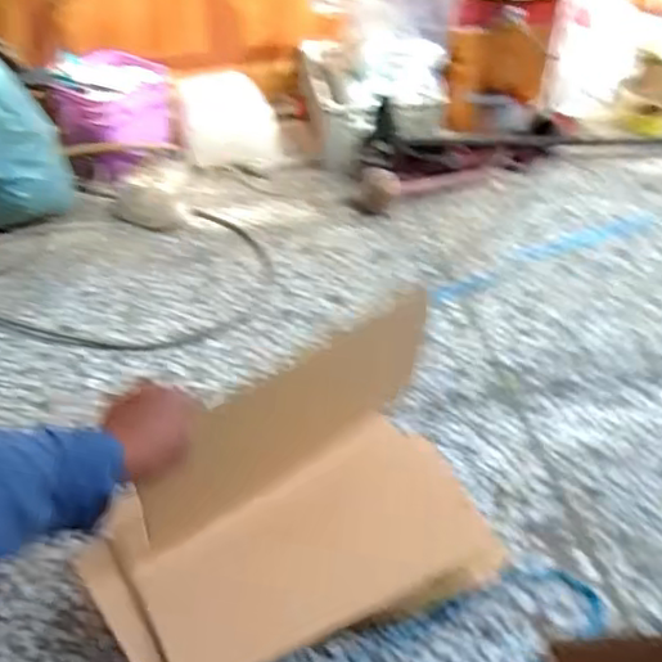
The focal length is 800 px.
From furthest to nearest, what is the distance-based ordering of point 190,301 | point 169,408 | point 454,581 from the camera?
point 190,301
point 454,581
point 169,408

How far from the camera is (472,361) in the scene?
123.2 cm

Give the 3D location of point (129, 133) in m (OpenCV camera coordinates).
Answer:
(-0.389, -0.382, 1.511)

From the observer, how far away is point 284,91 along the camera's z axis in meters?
1.823

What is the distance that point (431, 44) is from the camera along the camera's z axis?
1.629 meters

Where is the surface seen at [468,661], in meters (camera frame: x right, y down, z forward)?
(0.149, 0.360, 0.893)

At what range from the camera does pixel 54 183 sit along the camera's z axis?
147.0 centimetres

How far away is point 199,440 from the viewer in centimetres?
92.2

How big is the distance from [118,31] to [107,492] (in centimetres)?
145.1

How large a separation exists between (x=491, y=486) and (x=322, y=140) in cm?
83.9

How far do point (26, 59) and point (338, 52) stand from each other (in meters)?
0.663

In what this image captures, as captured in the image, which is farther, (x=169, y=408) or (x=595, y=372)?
(x=595, y=372)

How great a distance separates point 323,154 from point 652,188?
2.044 ft

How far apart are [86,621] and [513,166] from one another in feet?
3.750

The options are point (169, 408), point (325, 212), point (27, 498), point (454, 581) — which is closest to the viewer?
point (27, 498)

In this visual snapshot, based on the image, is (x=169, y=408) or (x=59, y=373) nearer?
(x=169, y=408)

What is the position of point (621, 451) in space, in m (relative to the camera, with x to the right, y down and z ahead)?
(0.385, 0.161, 1.101)

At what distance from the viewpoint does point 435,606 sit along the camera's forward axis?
35.90 inches

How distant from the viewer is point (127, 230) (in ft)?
4.850

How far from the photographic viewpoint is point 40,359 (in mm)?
1242

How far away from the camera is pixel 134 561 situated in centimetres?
82.0

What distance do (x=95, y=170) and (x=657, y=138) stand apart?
1125 millimetres

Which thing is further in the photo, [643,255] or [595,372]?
[643,255]
